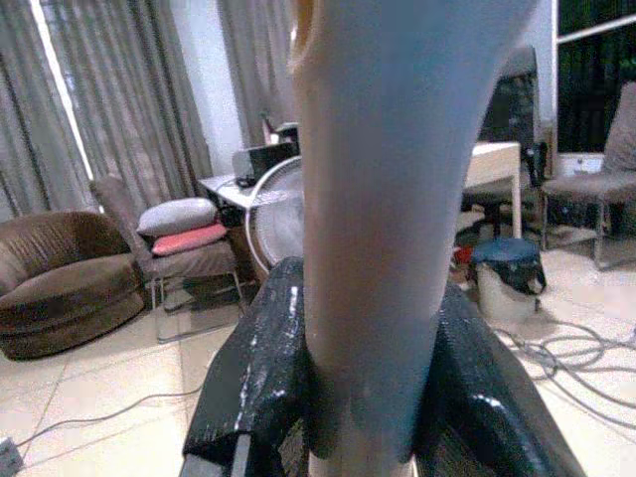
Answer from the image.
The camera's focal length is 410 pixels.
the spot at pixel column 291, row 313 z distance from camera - 6.7 centimeters
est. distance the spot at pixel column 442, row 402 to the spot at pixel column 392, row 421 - 0.9 centimeters
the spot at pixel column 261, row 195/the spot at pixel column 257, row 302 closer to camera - the spot at pixel column 257, row 302
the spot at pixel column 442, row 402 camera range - 6.0 centimeters
